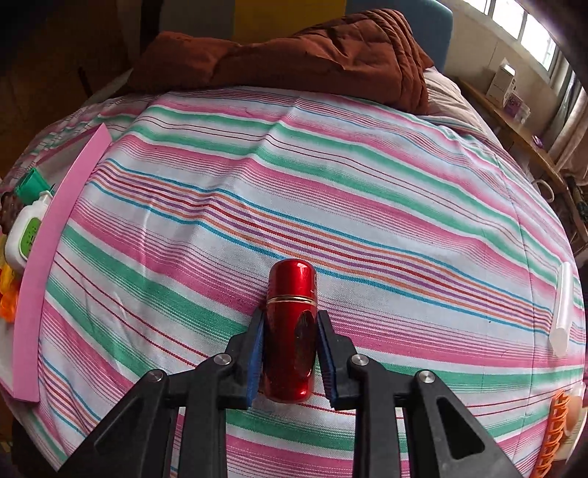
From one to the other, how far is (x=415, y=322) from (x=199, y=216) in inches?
6.34

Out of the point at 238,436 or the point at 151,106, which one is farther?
the point at 151,106

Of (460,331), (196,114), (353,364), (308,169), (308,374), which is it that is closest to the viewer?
(353,364)

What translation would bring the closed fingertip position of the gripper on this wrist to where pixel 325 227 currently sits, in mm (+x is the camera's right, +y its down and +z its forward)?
(24, -56, 23)

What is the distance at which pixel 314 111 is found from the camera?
22.0 centimetres

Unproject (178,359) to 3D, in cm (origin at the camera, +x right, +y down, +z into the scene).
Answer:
(-6.2, 5.8, 10.6)

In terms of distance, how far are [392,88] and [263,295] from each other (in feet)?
1.068

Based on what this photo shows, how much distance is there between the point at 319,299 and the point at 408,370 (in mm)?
73

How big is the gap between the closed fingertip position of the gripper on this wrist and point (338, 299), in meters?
0.030

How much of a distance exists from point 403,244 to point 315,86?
0.241 meters

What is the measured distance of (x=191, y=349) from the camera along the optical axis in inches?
4.33

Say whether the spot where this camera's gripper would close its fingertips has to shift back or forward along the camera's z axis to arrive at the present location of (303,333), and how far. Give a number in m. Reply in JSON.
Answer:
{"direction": "back", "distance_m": 0.028}

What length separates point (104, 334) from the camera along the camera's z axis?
0.104 metres

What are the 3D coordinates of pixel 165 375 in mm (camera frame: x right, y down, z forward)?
(-45, 44, 65)

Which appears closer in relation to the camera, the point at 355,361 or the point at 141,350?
the point at 355,361

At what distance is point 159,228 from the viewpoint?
0.143 meters

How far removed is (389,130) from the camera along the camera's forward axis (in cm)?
21.3

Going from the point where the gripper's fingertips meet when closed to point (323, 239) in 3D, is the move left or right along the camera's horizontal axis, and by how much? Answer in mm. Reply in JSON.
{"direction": "right", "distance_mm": 22}

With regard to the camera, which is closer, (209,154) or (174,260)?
(174,260)

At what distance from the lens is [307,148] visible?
0.187 metres

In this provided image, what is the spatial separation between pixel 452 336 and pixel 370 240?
9.4 cm

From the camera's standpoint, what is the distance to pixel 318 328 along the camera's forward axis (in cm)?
10.6

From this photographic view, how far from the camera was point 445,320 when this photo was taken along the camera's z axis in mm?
126

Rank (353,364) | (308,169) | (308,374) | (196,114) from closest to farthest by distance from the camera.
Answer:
(353,364)
(308,374)
(308,169)
(196,114)

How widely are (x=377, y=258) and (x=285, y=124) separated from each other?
160 millimetres

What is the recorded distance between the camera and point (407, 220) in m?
0.161

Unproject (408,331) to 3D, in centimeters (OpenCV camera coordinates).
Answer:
(7.5, 4.7, 12.2)
